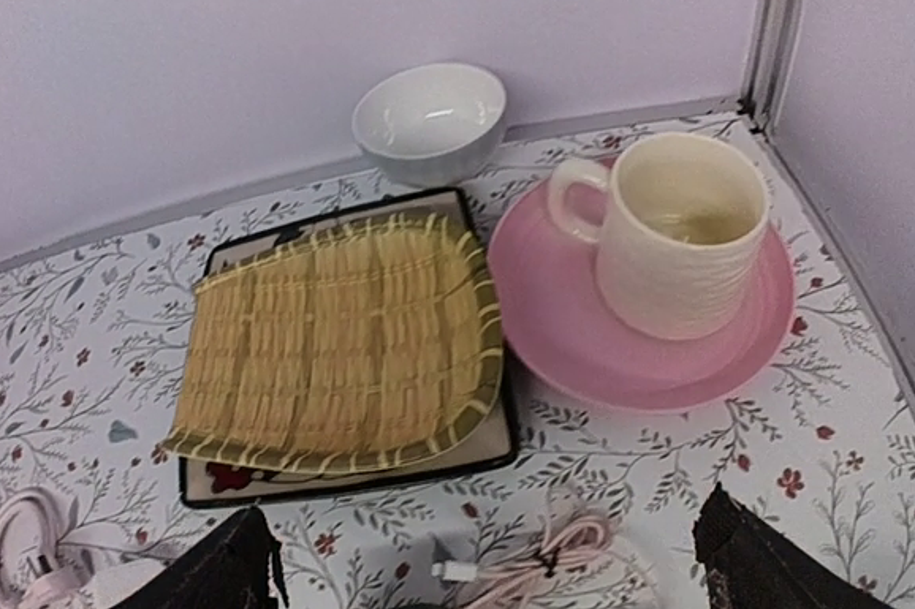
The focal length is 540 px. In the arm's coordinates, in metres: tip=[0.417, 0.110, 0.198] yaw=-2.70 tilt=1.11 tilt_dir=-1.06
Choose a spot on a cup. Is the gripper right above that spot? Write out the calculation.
Cup: at (654, 236)
Going straight down, the gripper lands at: (538, 590)
Gap right in the picture ~ 0.072 m
Gap up in the picture ~ 0.151 m
Picture right, in the arm's axes = (cos(yaw), sin(yaw)) = (cos(-2.70), sin(-2.70)) = (-0.904, -0.427)
Picture up, in the arm's axes = (-sin(yaw), cos(yaw)) = (0.427, -0.904)
Move = gap right * picture right + gap up * picture up = 0.072 * (-0.904, -0.427) + 0.151 * (0.427, -0.904) = (-0.001, -0.167) m
Goal = tip + move = (0.417, 0.110) + (-0.001, -0.167) = (0.416, -0.057) m
Length of the move = sqrt((-0.001)**2 + (-0.167)**2) = 0.167 m
Lined up (within 0.02 m)? 0.167 >= 0.02, so no
